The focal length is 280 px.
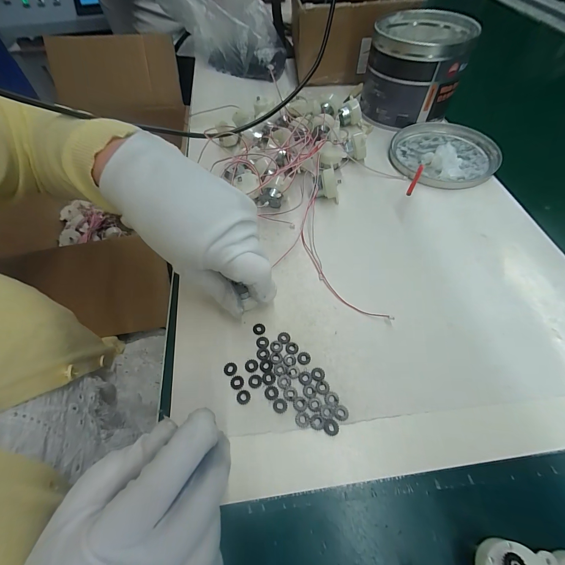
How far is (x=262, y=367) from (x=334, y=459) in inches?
3.20

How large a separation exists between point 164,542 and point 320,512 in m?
0.10

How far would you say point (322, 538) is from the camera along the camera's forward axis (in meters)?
0.17

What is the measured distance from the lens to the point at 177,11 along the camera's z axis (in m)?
0.56

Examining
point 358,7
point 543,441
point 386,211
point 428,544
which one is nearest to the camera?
point 428,544

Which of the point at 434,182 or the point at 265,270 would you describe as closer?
the point at 265,270

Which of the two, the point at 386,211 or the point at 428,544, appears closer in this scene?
the point at 428,544

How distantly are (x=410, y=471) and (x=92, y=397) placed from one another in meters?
0.26

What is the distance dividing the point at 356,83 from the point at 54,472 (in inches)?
24.99

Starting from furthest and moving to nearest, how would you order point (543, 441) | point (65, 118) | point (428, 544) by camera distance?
point (65, 118) > point (543, 441) > point (428, 544)

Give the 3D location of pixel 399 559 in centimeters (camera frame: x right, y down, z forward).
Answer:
(6.8, 16.3, 16.7)

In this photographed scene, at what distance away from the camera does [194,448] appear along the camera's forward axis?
158mm

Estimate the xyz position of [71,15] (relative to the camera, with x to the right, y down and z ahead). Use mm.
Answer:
(-834, -1050, 1108)

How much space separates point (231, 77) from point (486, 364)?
1.988 feet

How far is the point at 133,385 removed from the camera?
34.6cm

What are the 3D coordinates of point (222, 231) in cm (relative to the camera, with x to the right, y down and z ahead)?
(-4.3, -3.5, 19.8)

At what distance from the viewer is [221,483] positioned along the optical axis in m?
0.16

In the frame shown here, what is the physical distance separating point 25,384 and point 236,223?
0.591 feet

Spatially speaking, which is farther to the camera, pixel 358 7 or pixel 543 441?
pixel 358 7

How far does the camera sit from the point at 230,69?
1.760 ft

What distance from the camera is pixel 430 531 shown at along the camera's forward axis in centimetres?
17.4

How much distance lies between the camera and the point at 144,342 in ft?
1.29

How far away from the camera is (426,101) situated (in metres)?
0.39
